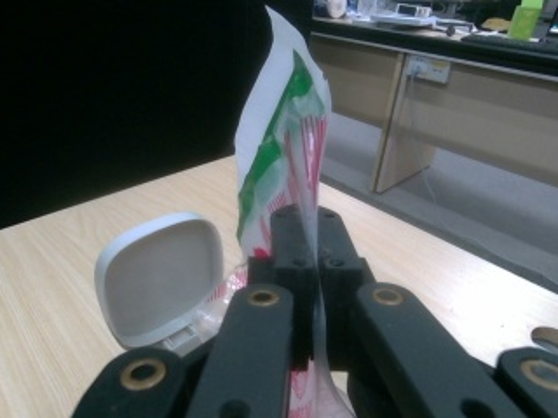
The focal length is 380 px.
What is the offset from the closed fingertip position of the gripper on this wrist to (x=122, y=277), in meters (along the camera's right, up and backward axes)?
(-0.086, -0.029, -0.080)

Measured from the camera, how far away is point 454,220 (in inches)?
74.30

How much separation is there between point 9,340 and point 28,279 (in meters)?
0.083

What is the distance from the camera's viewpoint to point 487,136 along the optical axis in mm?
1554

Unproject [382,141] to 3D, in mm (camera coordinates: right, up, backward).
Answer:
(502, 326, -1858)

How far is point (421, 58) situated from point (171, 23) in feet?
3.605

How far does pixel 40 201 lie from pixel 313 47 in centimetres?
154.4

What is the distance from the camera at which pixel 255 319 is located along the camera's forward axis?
0.064m

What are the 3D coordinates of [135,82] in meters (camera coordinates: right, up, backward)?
(-0.353, 0.310, -0.915)

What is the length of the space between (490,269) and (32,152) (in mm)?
890

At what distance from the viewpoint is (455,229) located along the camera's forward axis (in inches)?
71.72

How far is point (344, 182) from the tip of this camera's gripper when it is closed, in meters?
2.093

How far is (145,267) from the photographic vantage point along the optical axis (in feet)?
0.660

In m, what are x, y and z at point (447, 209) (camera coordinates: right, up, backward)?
(0.859, -0.005, -1.964)

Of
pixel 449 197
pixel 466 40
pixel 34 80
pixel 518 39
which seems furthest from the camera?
pixel 449 197

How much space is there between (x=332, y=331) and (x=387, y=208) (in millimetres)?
1935

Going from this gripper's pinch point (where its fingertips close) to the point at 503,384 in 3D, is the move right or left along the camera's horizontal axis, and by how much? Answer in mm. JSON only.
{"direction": "right", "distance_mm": 28}

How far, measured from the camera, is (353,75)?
1855mm

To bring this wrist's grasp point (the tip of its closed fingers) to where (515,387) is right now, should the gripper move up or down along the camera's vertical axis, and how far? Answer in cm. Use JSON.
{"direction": "down", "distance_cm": 1.9}

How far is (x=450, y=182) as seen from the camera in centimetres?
221.7

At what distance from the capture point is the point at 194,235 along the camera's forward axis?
217 mm

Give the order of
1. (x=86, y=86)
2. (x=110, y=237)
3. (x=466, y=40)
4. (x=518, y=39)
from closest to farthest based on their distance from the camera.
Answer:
(x=110, y=237), (x=86, y=86), (x=466, y=40), (x=518, y=39)

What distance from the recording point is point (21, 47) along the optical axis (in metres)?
0.719

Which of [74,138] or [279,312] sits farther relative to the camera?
[74,138]

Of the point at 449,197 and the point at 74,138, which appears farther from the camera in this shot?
the point at 449,197

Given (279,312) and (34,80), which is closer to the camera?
(279,312)

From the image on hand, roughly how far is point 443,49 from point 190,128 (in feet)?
3.484
